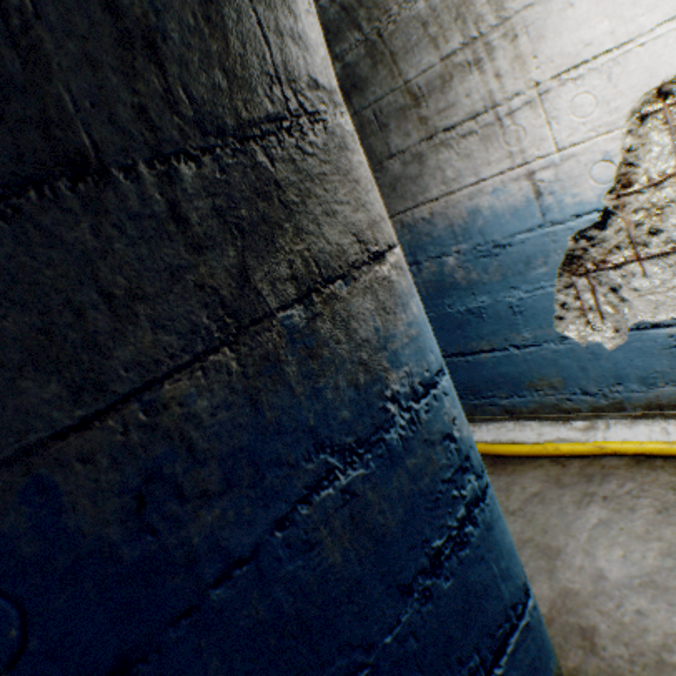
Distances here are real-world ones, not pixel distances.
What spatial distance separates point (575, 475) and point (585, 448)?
19 cm

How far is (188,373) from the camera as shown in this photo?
85 cm

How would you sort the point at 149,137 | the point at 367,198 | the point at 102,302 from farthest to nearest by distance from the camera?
the point at 367,198, the point at 149,137, the point at 102,302

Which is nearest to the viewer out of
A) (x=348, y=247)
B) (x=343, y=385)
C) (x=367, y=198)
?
(x=343, y=385)

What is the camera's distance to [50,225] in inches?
28.2

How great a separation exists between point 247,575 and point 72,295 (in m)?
0.53

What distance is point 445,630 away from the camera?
1.24m

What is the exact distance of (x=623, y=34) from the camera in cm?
244

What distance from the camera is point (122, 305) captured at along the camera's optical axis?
2.56 feet

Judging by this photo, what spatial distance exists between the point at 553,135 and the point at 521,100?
0.23m

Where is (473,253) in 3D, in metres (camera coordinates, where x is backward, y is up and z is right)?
(-3.25, 0.50, 0.76)

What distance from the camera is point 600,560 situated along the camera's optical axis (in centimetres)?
243

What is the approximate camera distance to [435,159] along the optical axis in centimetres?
314

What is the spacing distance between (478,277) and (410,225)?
0.52 m

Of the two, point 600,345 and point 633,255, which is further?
point 600,345

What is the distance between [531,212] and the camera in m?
2.96

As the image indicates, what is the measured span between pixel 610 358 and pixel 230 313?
8.74 feet

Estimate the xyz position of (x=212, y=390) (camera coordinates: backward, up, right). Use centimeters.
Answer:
(-88, -9, -22)

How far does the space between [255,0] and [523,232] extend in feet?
7.47

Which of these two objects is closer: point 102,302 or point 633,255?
point 102,302

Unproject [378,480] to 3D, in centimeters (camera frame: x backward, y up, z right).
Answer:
(-115, -30, 8)

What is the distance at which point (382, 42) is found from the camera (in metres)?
2.95

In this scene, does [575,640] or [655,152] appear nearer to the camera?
[575,640]
